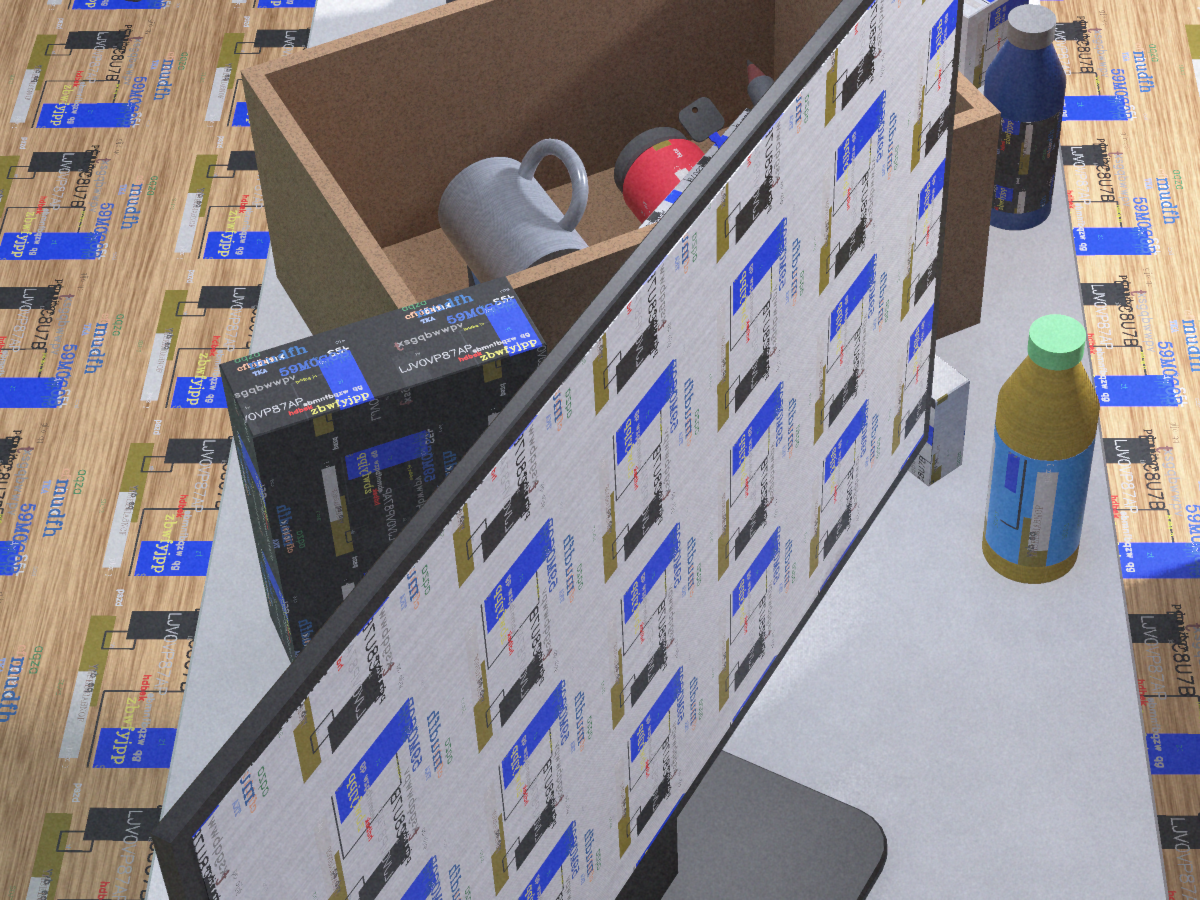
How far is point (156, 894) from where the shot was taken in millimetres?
1320

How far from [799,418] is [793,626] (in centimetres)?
15.4

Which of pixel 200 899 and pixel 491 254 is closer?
pixel 200 899

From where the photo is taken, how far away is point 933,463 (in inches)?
58.61

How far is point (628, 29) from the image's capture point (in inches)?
64.55

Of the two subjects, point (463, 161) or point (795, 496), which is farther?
point (463, 161)

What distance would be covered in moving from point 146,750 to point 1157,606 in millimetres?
928

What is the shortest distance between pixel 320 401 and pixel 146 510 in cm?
119.7

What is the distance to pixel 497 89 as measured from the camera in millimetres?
1621

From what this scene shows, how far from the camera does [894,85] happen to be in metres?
1.145

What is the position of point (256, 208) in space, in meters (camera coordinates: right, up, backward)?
(-0.376, 0.264, -2.744)

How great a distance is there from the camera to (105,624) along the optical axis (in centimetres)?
233.8

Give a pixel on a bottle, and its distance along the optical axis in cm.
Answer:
[1026,118], 159.1 cm

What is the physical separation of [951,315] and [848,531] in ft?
0.966

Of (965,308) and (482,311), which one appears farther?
(965,308)

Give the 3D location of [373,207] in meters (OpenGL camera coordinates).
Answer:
(-0.148, 0.158, -1.638)

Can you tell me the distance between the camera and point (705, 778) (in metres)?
1.347

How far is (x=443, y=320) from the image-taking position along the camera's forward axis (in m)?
1.319
